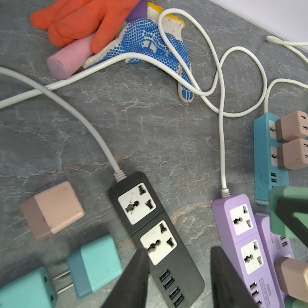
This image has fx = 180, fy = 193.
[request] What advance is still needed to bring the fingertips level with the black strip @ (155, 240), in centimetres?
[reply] 8.6 centimetres.
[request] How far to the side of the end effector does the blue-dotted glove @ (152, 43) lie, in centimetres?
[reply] Left 3.4 centimetres.
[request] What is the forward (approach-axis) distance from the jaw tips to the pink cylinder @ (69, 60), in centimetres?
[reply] 17.9 centimetres.
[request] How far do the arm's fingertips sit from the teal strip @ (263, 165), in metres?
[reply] 0.276 metres.
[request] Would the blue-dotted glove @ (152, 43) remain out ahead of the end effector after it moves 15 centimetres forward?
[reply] Yes.
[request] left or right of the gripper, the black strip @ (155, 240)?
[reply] Left.
